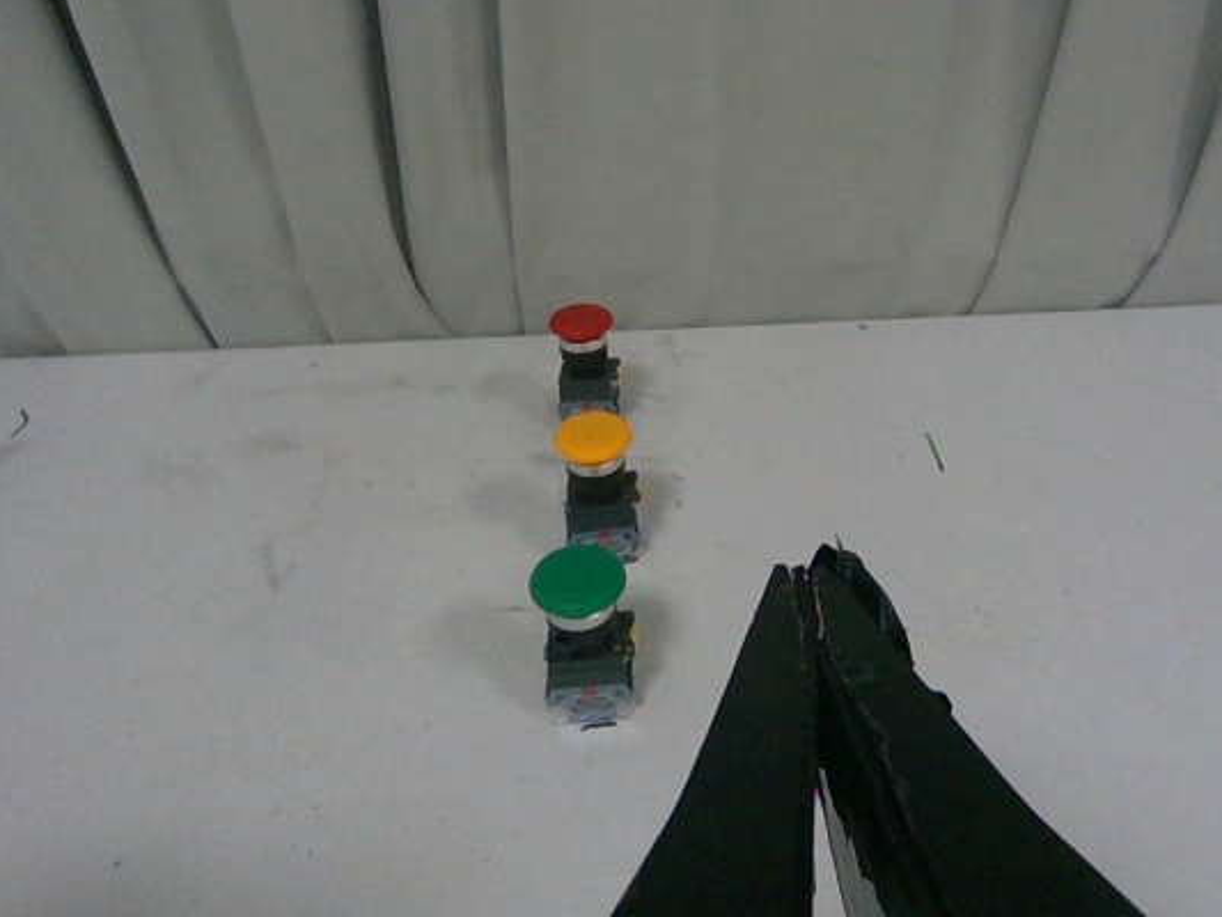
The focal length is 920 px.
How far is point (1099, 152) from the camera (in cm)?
59.4
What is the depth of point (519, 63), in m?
0.533
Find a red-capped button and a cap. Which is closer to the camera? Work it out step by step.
Red-capped button: pixel (581, 322), depth ≈ 53.6 cm
Cap: pixel (576, 585), depth ≈ 35.4 cm
Depths: 35.4 < 53.6
Closer to the camera: cap
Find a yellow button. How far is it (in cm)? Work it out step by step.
Pixel: (594, 436)
Opposite edges: (555, 439), (631, 439)
Size in pixels = 631 - 555 = 76 px
True size ≈ 3.6 cm
Depth = focal length · true size / size in pixels = 920 · 3.6 / 76 = 43.6 cm
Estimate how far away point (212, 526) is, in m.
0.506
